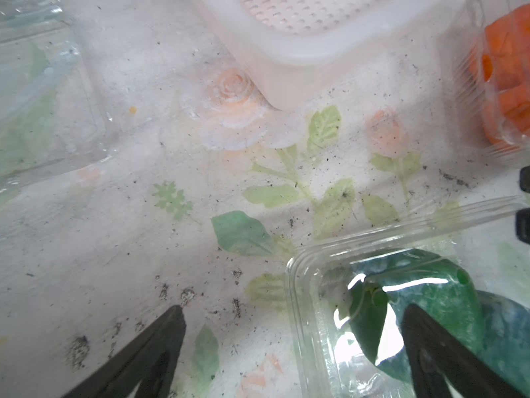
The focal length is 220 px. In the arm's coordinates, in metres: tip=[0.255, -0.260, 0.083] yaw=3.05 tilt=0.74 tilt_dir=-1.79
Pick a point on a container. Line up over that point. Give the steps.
Container: pixel (467, 234)
Going straight down, the gripper lands at: (285, 292)
Gap right in the image: about 0.160 m
Gap up in the image: about 0.041 m
Image right, in the arm's axes = (cos(yaw), sin(yaw)) = (cos(3.05), sin(3.05)) = (-0.996, 0.091)
Image up, in the arm's axes = (-sin(yaw), cos(yaw)) = (-0.091, -0.996)
Move = gap right * image right + gap up * image up = 0.160 * (-0.996, 0.091) + 0.041 * (-0.091, -0.996) = (-0.163, -0.026) m
New position = tip + move = (0.255, -0.260) + (-0.163, -0.026) = (0.092, -0.286) m
Length of the move = sqrt((-0.163)^2 + (-0.026)^2) = 0.165 m
Already lined up (within 0.02 m)? 0.165 >= 0.02, so no
